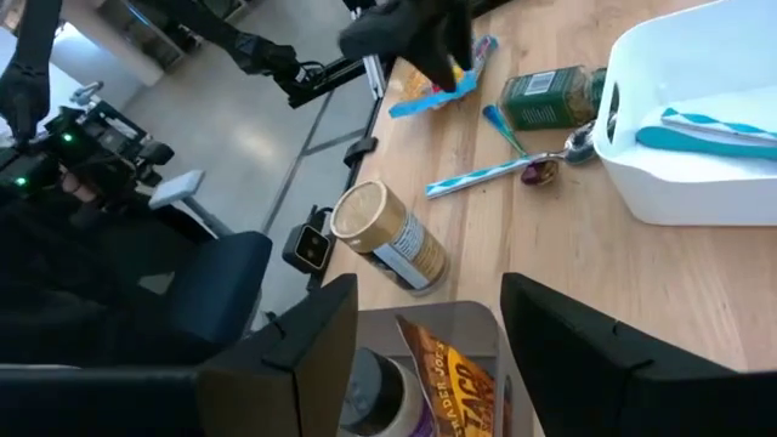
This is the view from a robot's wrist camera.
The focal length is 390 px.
Query: from the fingertips, is the packet near 459,387 under 7.8 centimeters away
True or false?
Result: False
Query: Determine the vertical component, in the gripper camera image, of the lid near 376,389's offset from the gripper's pointing line. Answer in cm. Use a full sentence.
Result: In the end effector frame, the vertical misalignment between the approach axis and the lid near 376,389 is 9.3 centimeters down.
Query: The lid near 376,389, relative to the gripper: left side or right side? Use a full sentence.
Result: The lateral correction needed for the lid near 376,389 is to the left.
Query: How much more must the gripper move forward for its fingers to be level with the lid near 376,389? Answer in cm. Use a full sentence.
Result: In the pointing direction, the distance still to close between the jaws and the lid near 376,389 is 5.9 centimeters.
